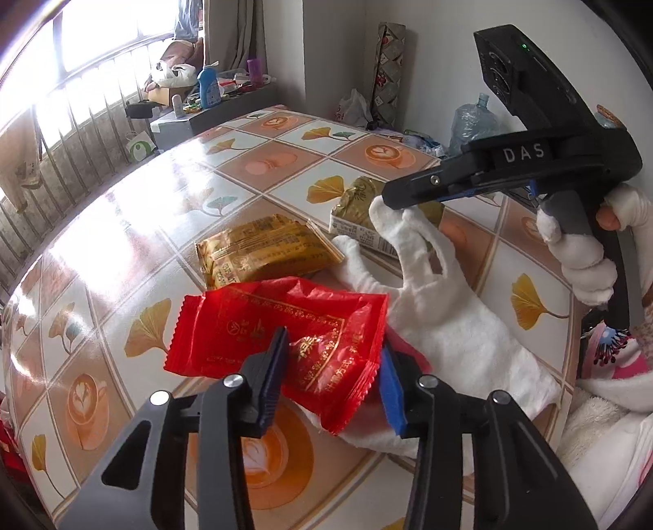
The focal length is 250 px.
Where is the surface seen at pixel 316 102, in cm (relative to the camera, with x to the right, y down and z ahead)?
(-5.3, -92.5, 112.7)

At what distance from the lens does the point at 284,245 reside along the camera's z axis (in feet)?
0.50

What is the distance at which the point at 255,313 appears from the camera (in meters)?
0.11

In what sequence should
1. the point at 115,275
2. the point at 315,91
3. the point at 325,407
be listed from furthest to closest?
the point at 315,91 > the point at 115,275 > the point at 325,407

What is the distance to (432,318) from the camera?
0.13 m

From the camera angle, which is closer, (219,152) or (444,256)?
(444,256)

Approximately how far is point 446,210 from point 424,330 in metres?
0.13

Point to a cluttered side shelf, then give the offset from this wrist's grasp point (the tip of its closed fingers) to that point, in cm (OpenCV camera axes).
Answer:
(197,120), offset (-48.1, -60.9, 58.6)

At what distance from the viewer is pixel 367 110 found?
4.210ft

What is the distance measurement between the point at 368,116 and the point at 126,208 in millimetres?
1440

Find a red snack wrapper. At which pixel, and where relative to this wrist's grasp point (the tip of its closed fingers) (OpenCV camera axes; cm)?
(299, 311), offset (-1.2, -1.8, -1.9)

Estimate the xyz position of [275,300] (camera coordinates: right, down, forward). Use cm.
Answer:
(-2.4, 1.2, 11.4)

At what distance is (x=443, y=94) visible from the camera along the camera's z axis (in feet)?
3.56

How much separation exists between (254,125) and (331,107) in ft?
3.73

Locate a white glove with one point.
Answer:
(445, 326)

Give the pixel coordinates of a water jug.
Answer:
(474, 122)

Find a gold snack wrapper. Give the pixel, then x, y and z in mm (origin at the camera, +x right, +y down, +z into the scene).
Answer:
(265,248), at (-37, -15, 149)

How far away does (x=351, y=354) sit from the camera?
97 mm

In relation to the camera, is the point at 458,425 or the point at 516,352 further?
the point at 516,352

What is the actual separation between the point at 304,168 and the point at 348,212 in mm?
119

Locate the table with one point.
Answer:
[134,228]

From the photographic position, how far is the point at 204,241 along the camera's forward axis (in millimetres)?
161

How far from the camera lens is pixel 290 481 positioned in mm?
89
